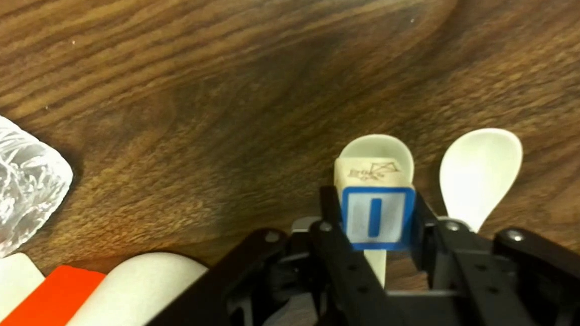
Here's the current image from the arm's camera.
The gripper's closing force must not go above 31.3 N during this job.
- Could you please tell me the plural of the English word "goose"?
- Geese
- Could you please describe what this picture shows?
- A black gripper holds a small block with a blue-framed face above a brown surface, with pale spoons, a clear shiny object and some white and orange-red items around it.
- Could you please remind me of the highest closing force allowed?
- 31.3 N
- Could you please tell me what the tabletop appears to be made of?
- Dark brown wood
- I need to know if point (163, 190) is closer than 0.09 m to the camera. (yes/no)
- no
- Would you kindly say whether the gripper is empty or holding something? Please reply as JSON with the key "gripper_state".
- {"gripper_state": "holding something"}
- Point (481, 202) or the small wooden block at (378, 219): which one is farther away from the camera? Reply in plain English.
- Between point (481, 202) and the small wooden block at (378, 219), the greater distance from the camera belongs to point (481, 202).
